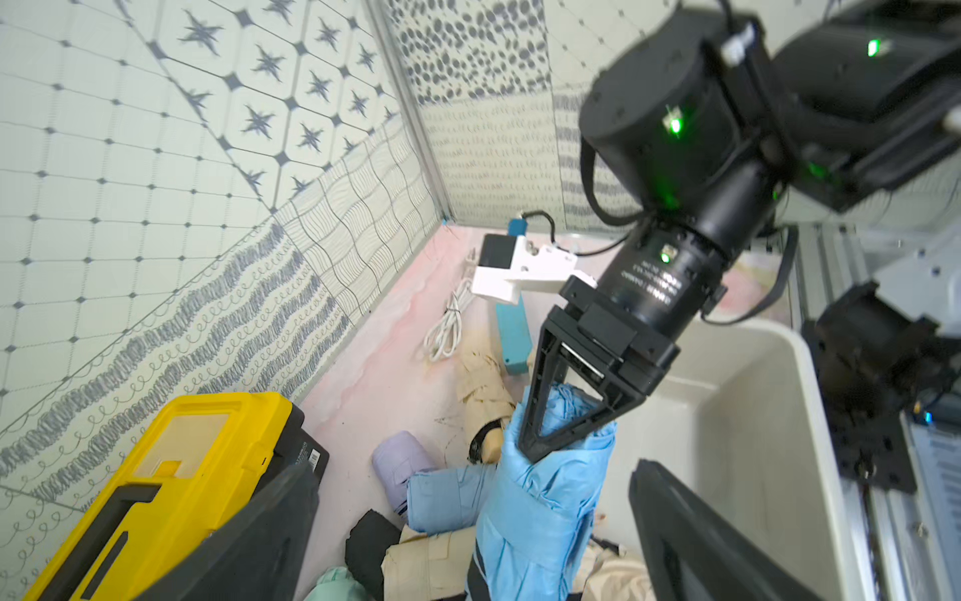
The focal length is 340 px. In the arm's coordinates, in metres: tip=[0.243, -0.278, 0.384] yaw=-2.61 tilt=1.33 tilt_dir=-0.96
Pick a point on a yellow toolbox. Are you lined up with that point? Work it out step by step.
Yellow toolbox: pixel (218, 443)
Spot straight below the gripper: (555, 591)
Offset right in the image ≈ -0.355 m
Offset up in the image ≈ 0.140 m
Image right, in the arm's axes = (cos(yaw), sin(yaw)) = (cos(-2.61), sin(-2.61)) = (-0.862, -0.507)
Image up, in the arm's axes = (-sin(yaw), cos(yaw)) = (0.507, -0.862)
Move = offset right · image right + offset up · image up = -0.355 · (-0.862, -0.507) + 0.140 · (0.507, -0.862) = (0.377, 0.059) m
New position = tip + move = (0.243, -0.278) + (0.377, 0.059) = (0.620, -0.219) m
Distance to move = √(0.377² + 0.059²) = 0.382 m
Lined up (within 0.02 m)? 0.382 ≥ 0.02, so no
